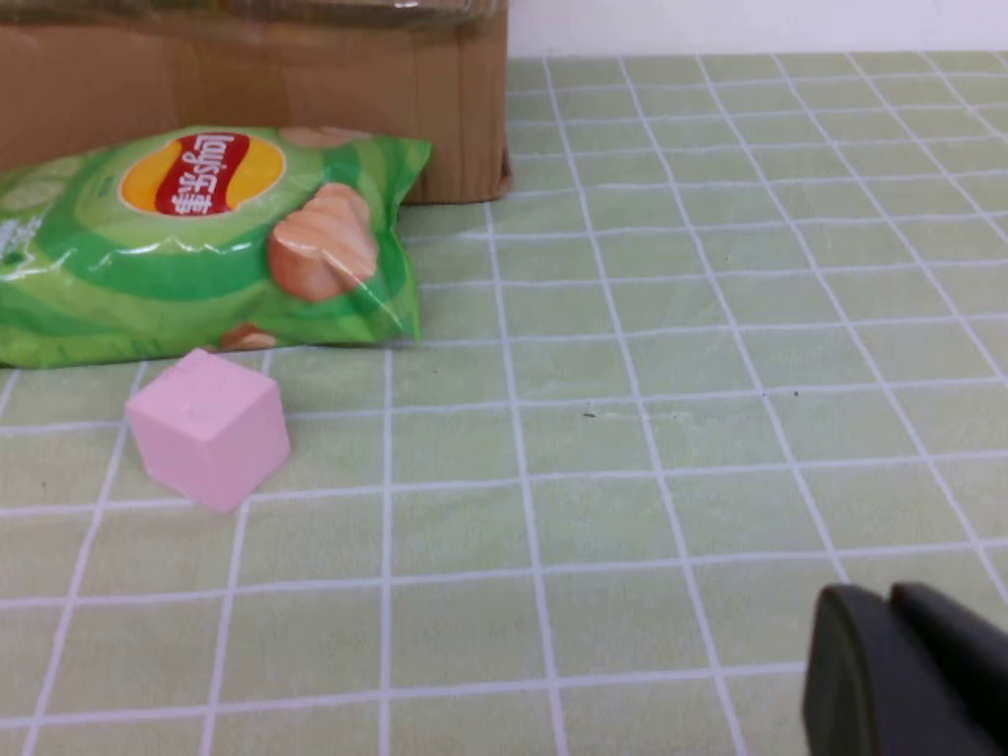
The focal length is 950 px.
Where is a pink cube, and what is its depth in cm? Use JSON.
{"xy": [208, 426], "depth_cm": 31.3}
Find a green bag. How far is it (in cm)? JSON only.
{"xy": [222, 240], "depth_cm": 35.7}
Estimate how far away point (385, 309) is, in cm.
36.2
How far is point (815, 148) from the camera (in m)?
0.533
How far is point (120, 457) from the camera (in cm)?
35.0
